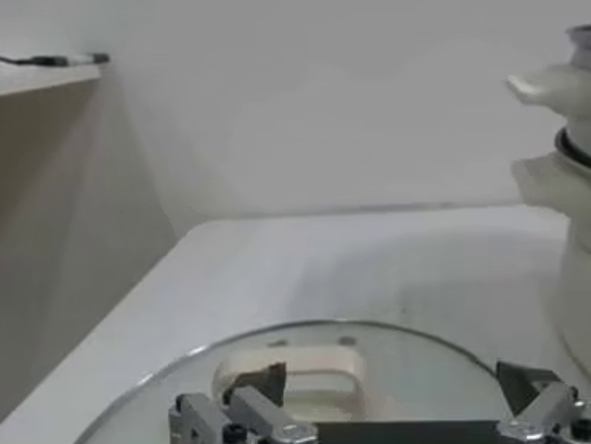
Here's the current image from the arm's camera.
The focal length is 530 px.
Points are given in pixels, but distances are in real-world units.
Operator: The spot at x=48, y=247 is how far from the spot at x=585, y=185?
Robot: about 30.0 inches
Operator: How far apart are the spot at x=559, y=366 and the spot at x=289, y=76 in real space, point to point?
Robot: about 18.6 inches
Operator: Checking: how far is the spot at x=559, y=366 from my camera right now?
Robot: about 13.7 inches
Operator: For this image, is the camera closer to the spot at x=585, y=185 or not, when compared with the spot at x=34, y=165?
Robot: yes
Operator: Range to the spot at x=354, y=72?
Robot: about 25.7 inches
